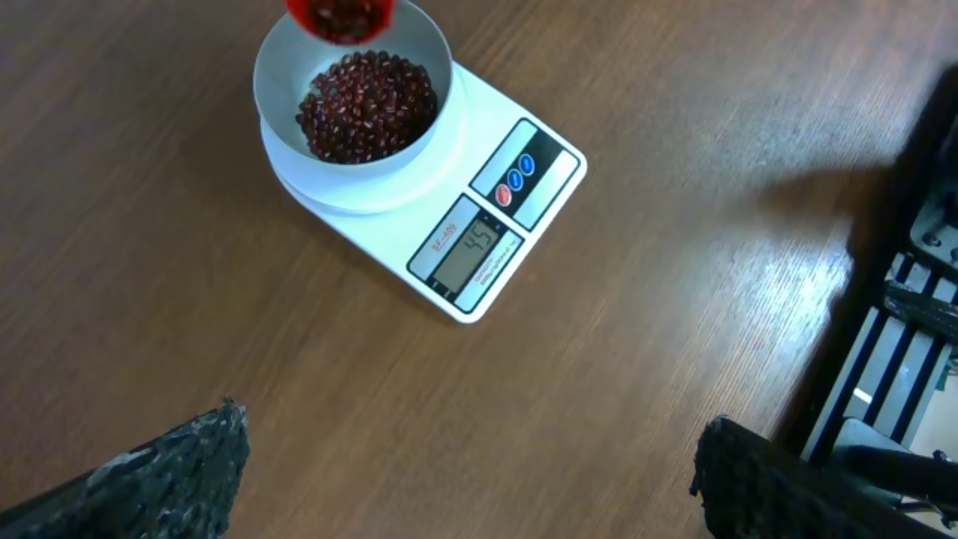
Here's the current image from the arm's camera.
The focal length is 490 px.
Q: What do the fingertips have to move, sideways, up/down and forward/back, to reach the bowl at <297, 57>? Give it in millimetres. Tell me briefly.
A: Estimate: 121 mm left, 58 mm up and 279 mm forward.
Q: How far forward until the jaws are level with the white scale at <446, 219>? Give it in millimetres. Tell me briefly.
A: Something like 252 mm.
Q: So is the white scale left of the fingers, or right of them? Answer in a sentence.
A: Pretty sure it's left.
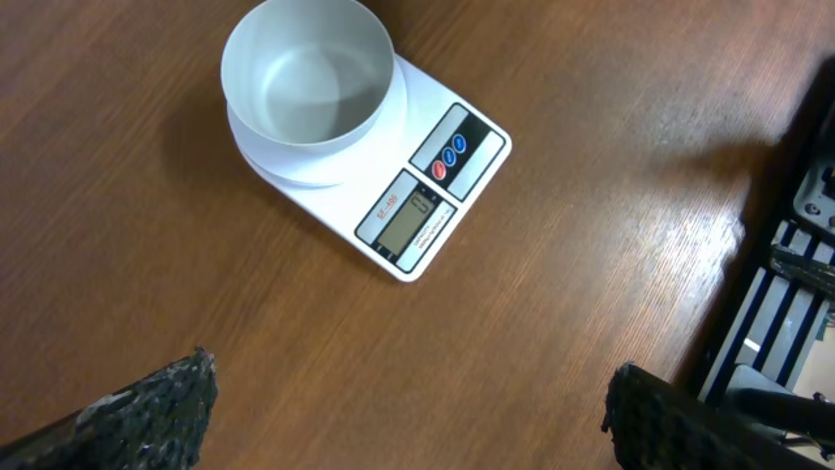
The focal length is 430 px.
Q: How far forward until the jaws are level with the white scale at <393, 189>? Give it in millimetres. Tell me briefly.
A: Something like 251 mm.
Q: So is the white scale left of the fingers, or right of them? Answer in a sentence.
A: Pretty sure it's left.
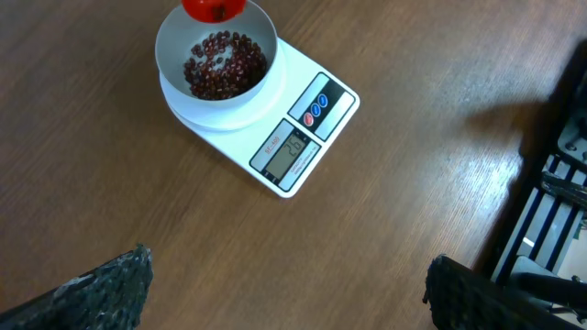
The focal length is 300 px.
Q: How far forward until the jaws are level with the white scale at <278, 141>? Give it in millimetres. Tell me briefly.
A: Something like 248 mm.
Q: So is the bowl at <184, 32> left of the fingers, or right of them? Answer in a sentence.
A: Pretty sure it's left.
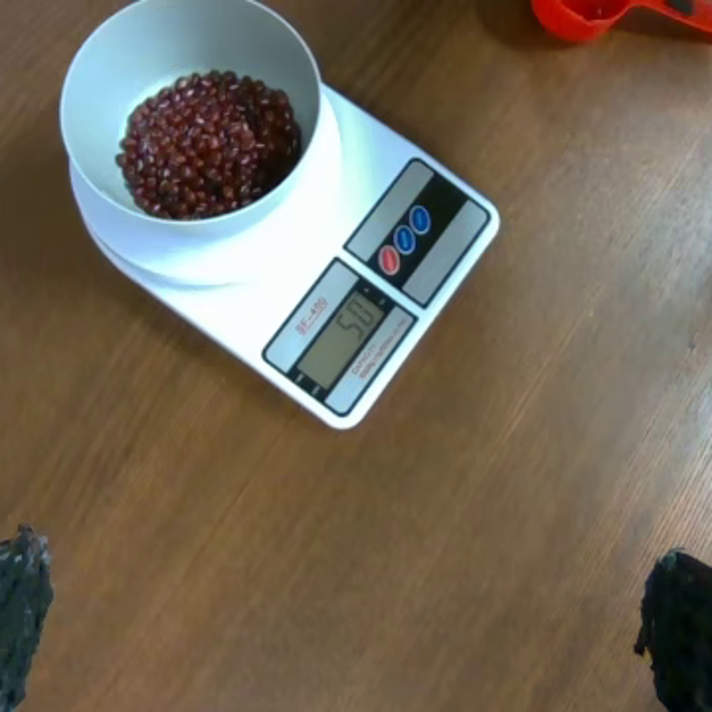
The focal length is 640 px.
Q: How far forward until the jaws are level with the bowl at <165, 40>? Give it in millimetres. Tell me briefly.
A: Something like 289 mm.
Q: So is the scale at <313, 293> left of the fingers, or right of them? Answer in a sentence.
A: Pretty sure it's left.
